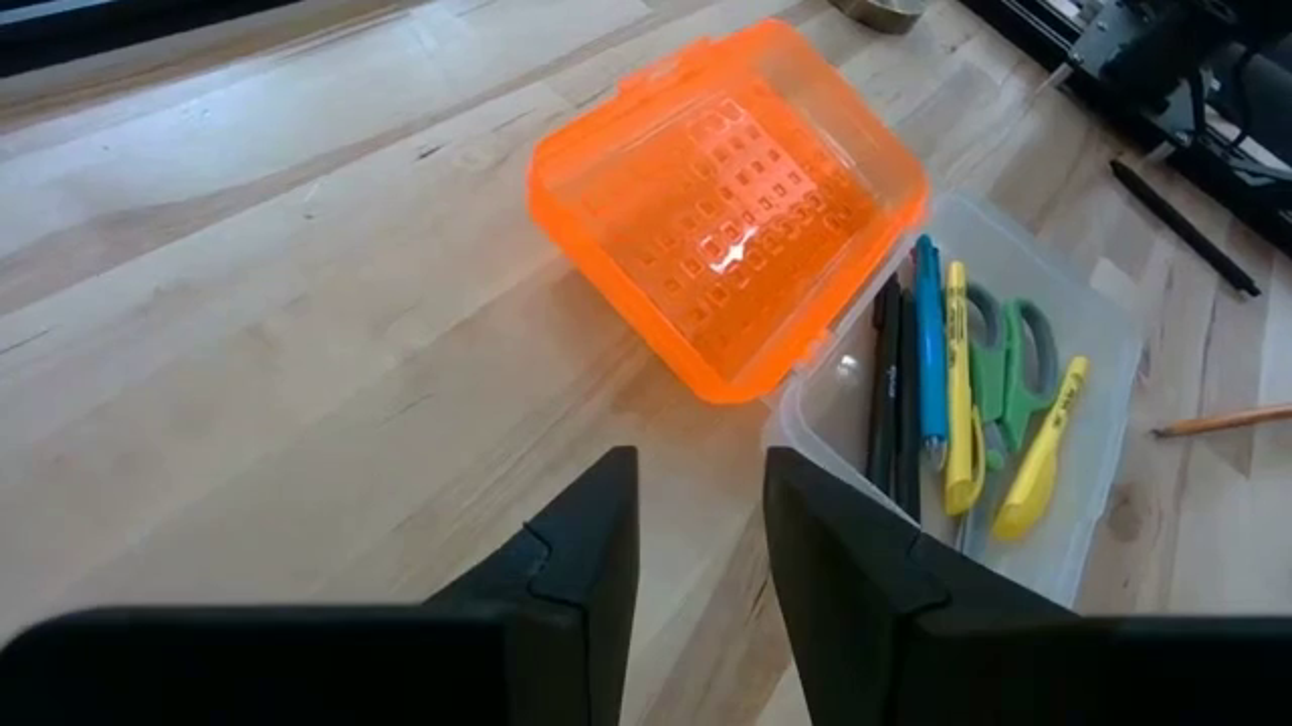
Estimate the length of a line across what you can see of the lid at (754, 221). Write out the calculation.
True span ≈ 15.3 cm
Endpoints: (622, 79), (838, 310)
Span in pixels = sqrt((838 - 622)^2 + (310 - 79)^2) = 316 px
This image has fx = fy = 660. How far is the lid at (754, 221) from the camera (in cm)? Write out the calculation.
Distance from the camera = focal length * true span / span in pixels = 660 * 15.3 / 316 = 32.0 cm
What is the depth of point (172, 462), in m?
0.205
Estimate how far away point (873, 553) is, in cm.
7.0
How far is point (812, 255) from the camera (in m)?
0.349
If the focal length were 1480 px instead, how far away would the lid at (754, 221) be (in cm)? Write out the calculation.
Distance from the camera = focal length * true span / span in pixels = 1480 * 15.3 / 316 = 71.7 cm
